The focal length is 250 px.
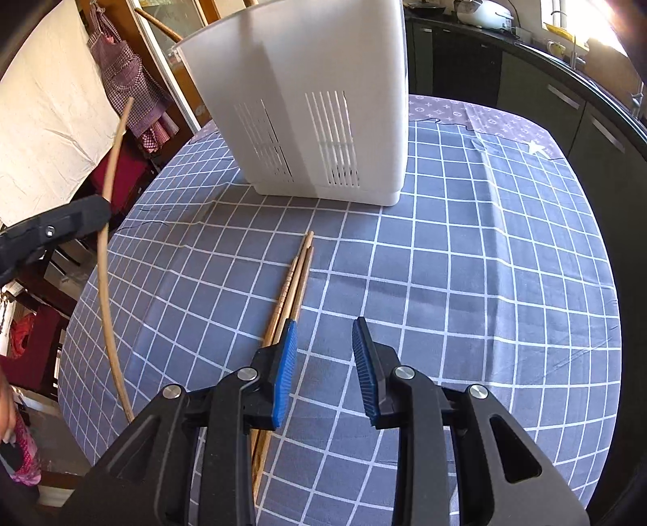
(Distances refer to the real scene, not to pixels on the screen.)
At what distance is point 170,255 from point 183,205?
7.3 cm

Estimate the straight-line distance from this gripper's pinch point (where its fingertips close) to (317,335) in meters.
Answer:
0.018

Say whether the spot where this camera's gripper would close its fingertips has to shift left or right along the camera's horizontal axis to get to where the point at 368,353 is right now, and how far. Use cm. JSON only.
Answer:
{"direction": "right", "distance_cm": 1.7}

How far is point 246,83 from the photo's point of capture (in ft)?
0.380

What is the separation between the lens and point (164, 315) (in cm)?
17.7

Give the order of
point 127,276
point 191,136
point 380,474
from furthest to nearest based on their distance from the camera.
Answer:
point 191,136
point 127,276
point 380,474

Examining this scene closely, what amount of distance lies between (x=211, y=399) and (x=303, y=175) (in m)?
0.162

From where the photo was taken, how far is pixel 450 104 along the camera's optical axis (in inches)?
10.24

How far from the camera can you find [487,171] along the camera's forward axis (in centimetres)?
18.4

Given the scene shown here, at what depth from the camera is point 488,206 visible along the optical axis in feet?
0.542

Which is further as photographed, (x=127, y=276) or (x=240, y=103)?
(x=127, y=276)

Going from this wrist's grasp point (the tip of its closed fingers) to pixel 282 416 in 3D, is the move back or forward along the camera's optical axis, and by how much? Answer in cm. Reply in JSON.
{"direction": "back", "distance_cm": 5.9}

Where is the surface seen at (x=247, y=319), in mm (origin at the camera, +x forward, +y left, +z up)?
(161, 50, -36)

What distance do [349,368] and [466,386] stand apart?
6.9 cm

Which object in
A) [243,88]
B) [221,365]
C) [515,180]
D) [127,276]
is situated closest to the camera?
[243,88]

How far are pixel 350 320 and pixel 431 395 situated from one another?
3.32 inches

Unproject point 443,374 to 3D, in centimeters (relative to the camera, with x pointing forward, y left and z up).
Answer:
(11.8, -6.8, -6.0)

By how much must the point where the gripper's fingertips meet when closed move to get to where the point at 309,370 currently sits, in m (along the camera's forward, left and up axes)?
(0.007, 0.008, -0.024)

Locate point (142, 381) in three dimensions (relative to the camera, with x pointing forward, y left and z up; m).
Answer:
(0.149, 0.146, -0.094)

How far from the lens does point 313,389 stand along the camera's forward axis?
130 millimetres

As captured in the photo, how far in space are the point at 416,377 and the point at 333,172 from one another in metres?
0.144

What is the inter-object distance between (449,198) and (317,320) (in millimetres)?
141

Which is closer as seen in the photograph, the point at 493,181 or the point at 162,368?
the point at 162,368

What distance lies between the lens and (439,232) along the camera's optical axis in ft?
0.539

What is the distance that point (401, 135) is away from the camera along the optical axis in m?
0.128

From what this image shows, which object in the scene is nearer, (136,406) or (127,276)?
(136,406)

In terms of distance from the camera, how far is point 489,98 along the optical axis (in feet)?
2.155
